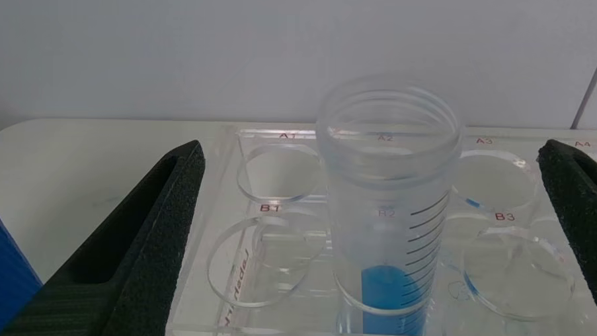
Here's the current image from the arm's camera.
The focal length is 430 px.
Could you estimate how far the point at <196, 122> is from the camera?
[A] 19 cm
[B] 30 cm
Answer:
B
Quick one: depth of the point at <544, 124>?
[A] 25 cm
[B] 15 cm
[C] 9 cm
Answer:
A
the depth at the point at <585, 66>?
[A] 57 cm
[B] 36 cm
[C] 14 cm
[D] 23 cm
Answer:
D
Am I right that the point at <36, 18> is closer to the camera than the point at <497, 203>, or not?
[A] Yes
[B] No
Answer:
B
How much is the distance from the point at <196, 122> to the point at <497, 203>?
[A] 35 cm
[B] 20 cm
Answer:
B
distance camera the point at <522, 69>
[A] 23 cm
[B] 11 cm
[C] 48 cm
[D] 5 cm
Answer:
A
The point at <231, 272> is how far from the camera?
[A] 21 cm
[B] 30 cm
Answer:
A
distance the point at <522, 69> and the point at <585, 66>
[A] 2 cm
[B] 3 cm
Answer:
B
